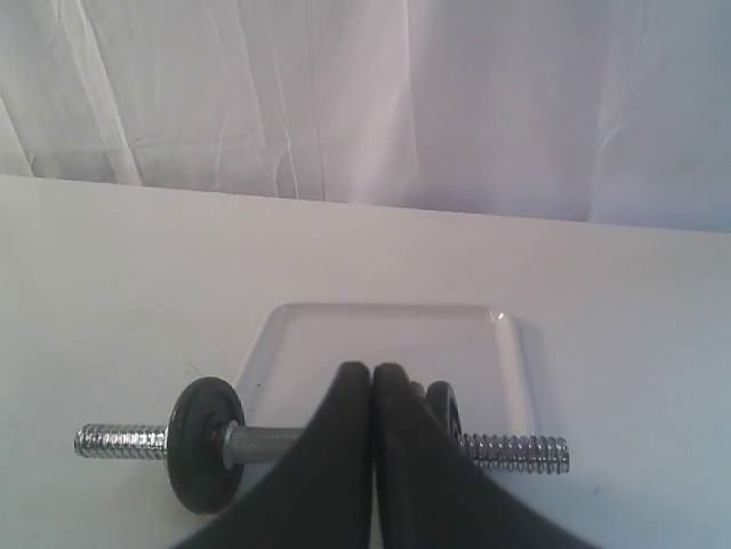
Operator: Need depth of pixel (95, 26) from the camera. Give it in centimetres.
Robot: About 82.0 centimetres
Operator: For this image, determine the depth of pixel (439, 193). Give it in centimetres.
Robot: About 81.5 centimetres
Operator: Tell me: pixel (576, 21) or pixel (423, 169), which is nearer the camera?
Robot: Pixel (576, 21)
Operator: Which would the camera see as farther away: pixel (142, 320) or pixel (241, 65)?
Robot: Pixel (241, 65)
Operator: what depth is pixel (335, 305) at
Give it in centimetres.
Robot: About 62.6 centimetres
